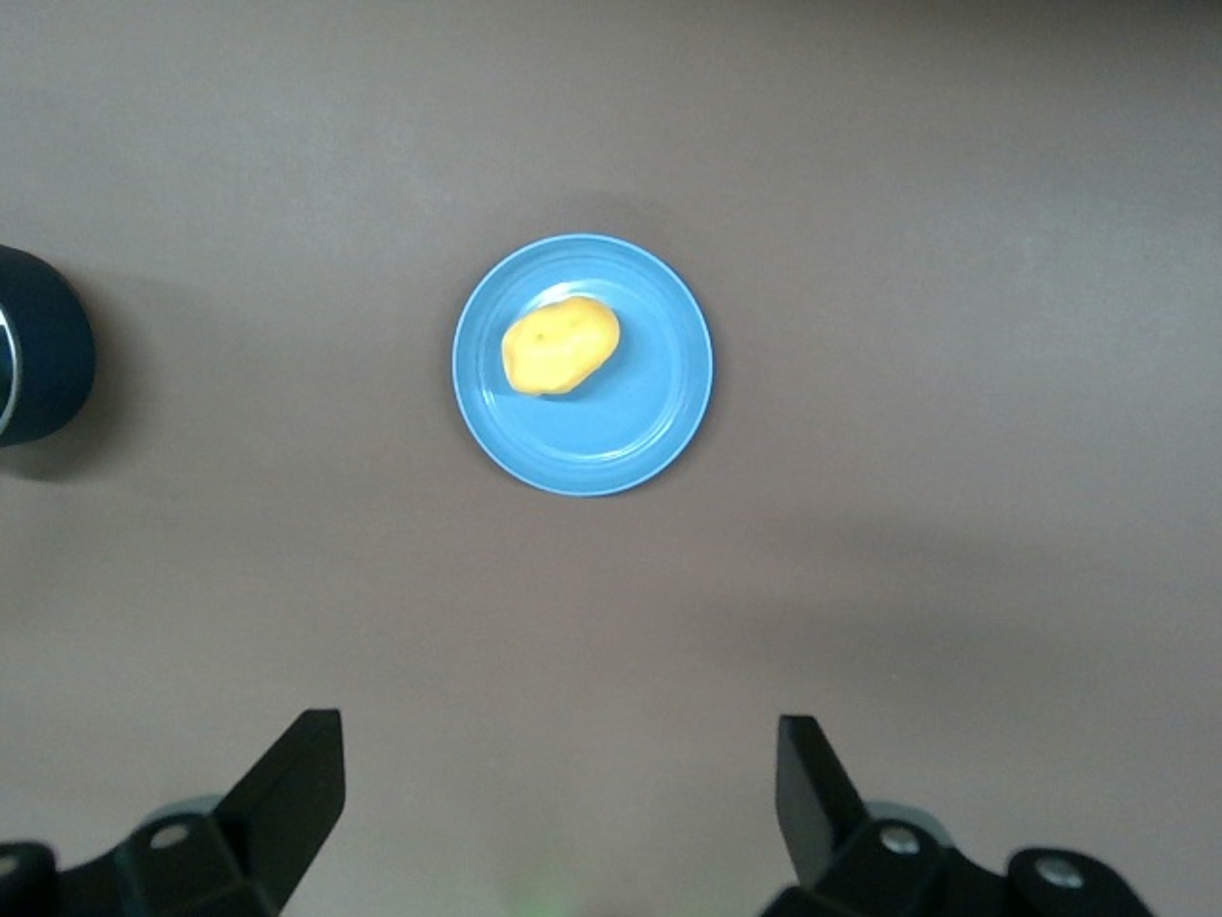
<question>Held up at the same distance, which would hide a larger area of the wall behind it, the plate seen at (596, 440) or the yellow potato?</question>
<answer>The plate.</answer>
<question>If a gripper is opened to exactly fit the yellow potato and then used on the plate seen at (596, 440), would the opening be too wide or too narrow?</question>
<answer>Too narrow.</answer>
